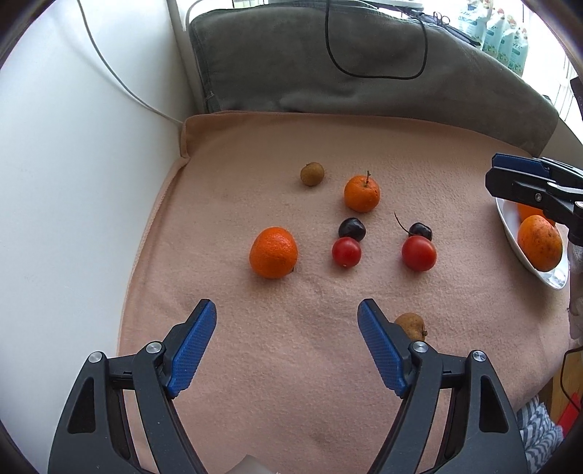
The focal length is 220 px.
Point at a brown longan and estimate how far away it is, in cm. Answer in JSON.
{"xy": [312, 174], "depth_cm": 23.0}
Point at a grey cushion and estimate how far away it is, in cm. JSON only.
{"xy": [364, 84], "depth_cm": 25.7}
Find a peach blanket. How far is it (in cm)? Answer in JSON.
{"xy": [292, 346], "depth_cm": 15.4}
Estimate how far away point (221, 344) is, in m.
0.156
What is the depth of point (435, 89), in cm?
22.8
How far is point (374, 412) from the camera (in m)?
0.119
